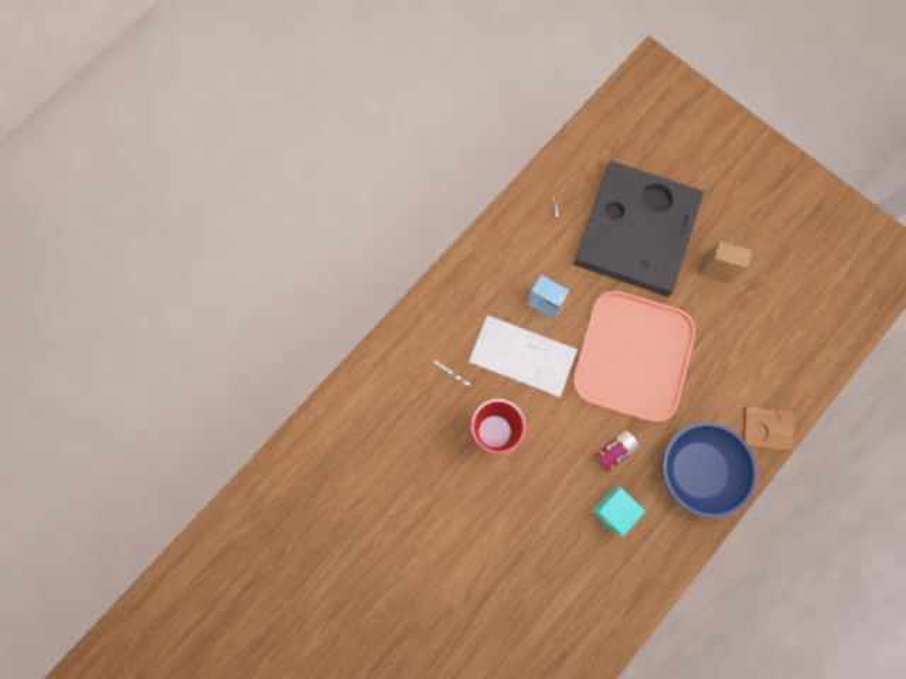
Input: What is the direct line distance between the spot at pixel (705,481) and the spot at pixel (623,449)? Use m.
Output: ~0.138m
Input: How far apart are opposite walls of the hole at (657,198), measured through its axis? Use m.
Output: ~0.051m
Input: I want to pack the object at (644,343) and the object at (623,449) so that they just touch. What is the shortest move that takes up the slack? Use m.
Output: ~0.026m
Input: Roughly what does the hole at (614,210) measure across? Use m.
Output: ~0.032m
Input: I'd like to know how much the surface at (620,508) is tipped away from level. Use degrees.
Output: ~0 degrees
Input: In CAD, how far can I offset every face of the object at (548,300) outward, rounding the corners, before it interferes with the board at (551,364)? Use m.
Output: ~0.035m
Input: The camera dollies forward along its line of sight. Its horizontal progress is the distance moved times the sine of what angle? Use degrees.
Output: ~12 degrees
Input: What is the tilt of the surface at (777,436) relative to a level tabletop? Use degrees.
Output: ~0 degrees
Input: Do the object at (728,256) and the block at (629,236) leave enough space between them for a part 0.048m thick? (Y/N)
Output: N
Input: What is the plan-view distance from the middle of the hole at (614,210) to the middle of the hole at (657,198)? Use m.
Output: ~0.072m
